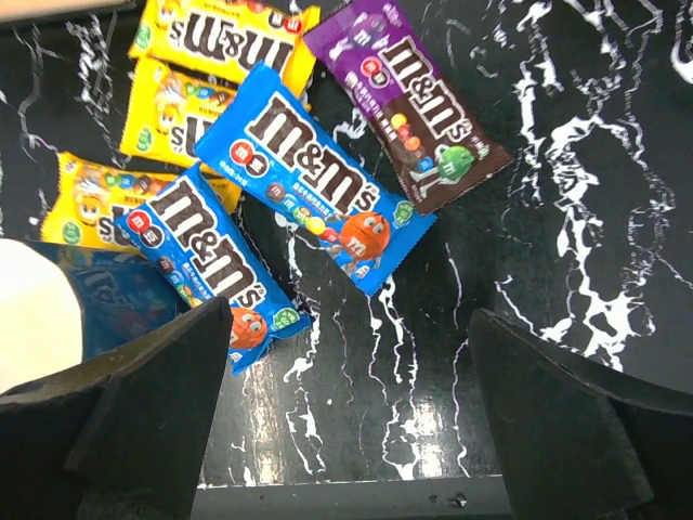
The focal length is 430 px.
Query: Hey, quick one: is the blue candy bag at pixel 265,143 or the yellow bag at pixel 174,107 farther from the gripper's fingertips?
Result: the yellow bag
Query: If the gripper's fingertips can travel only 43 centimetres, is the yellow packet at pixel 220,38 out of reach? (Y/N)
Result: N
